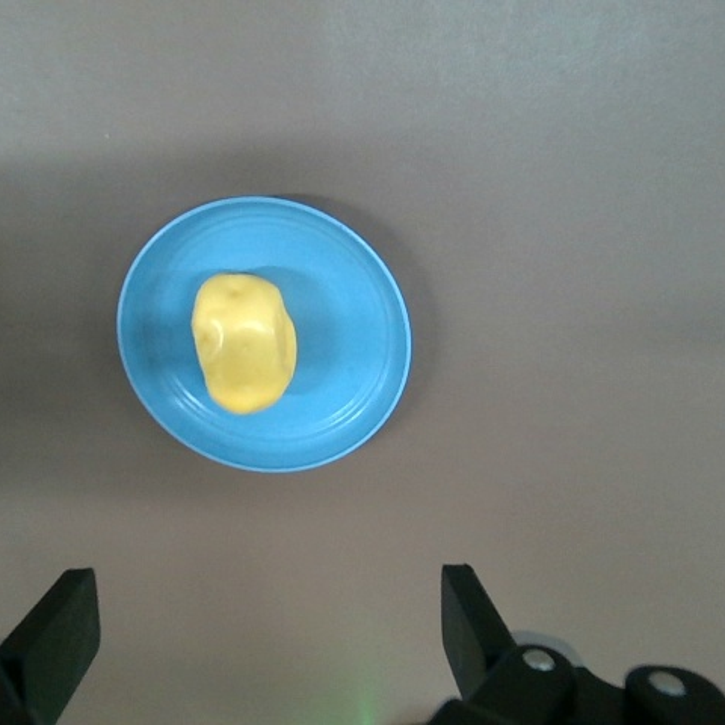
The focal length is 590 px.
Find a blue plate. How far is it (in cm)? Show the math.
Pixel: (343, 298)
Edge pixels: (160, 230), (367, 437)
Apparent span = √((367 − 160)² + (437 − 230)²) = 293 px
Actual span ≈ 19.9 cm
Distance = focal length × actual span ÷ apparent span = 590 × 19.9 ÷ 293 = 40.1 cm
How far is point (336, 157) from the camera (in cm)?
36.0
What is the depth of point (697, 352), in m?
0.385
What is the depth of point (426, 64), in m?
0.333
